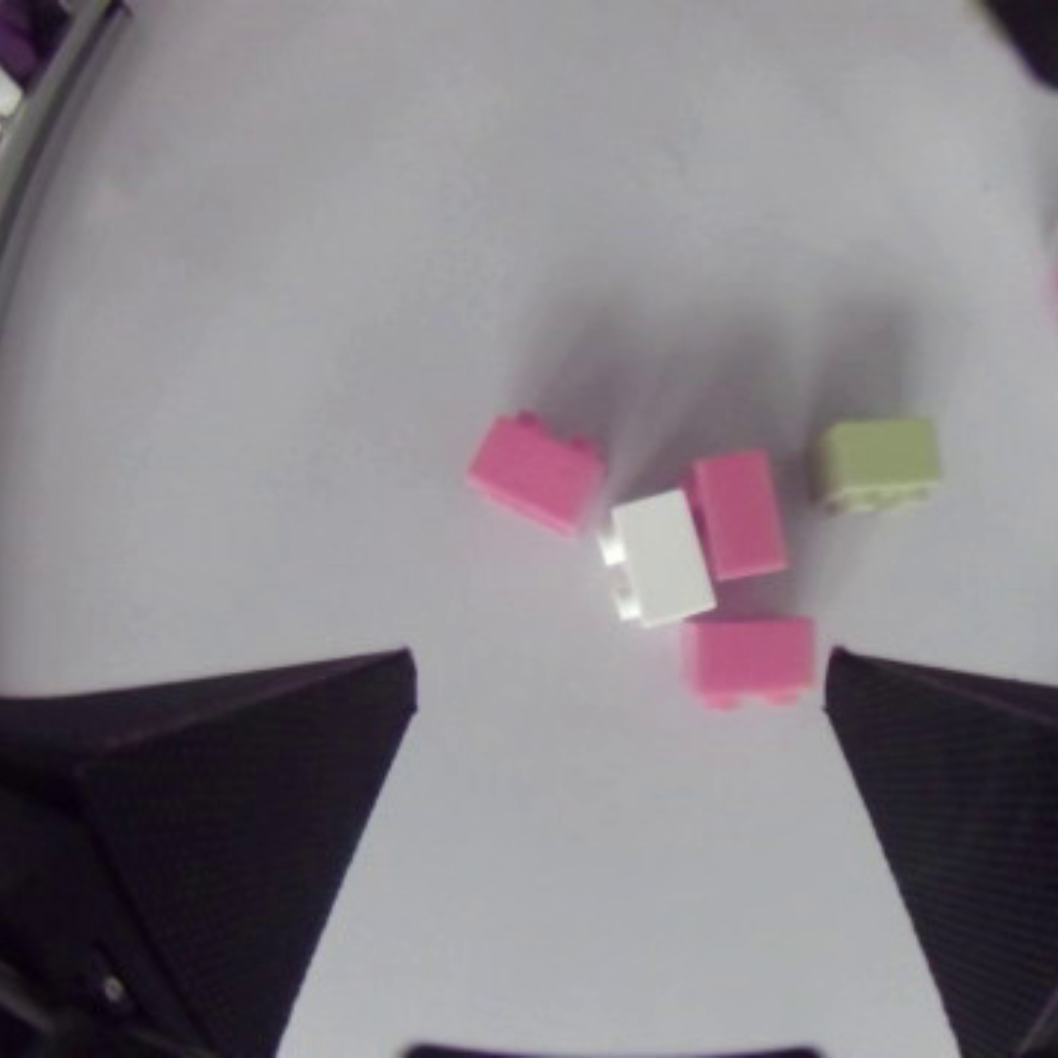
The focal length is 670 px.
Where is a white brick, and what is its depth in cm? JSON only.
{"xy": [662, 553], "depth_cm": 17.0}
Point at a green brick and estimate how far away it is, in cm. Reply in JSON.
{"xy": [880, 459], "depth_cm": 17.6}
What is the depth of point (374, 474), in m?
0.202
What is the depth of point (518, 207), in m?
0.219
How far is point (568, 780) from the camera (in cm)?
18.9
